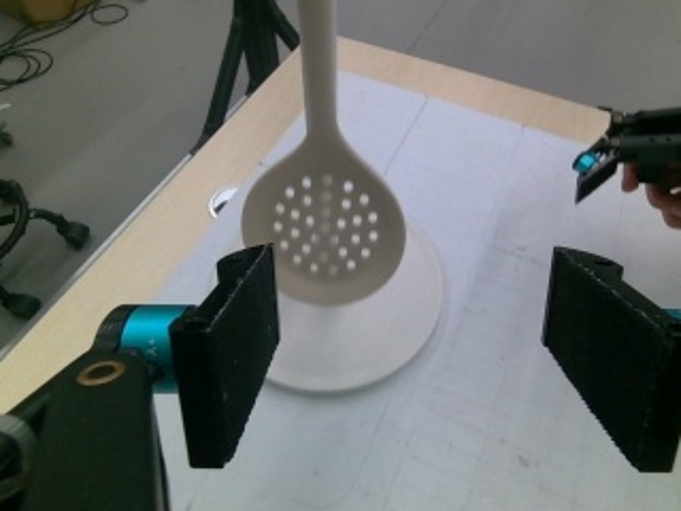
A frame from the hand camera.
<question>what is distance of point (x=594, y=205) to the camera
[A] 24.1 centimetres [B] 12.0 centimetres [C] 48.2 centimetres</question>
<answer>[C] 48.2 centimetres</answer>
<question>what is distance of point (x=520, y=416) to the camera
[A] 11.0 centimetres [B] 6.1 centimetres [C] 19.9 centimetres [D] 35.9 centimetres</question>
<answer>[D] 35.9 centimetres</answer>
<question>what is distance of point (x=220, y=120) to the camera
[A] 246.4 centimetres [B] 83.1 centimetres [C] 143.1 centimetres</question>
<answer>[C] 143.1 centimetres</answer>
<question>what is distance of point (x=52, y=177) to the camera
[A] 529.4 centimetres [B] 138.7 centimetres [C] 1034.2 centimetres [D] 271.0 centimetres</question>
<answer>[B] 138.7 centimetres</answer>
<question>what is distance of point (x=667, y=477) to the camera
[A] 12.5 centimetres [B] 7.6 centimetres [C] 33.1 centimetres [D] 20.3 centimetres</question>
<answer>[C] 33.1 centimetres</answer>
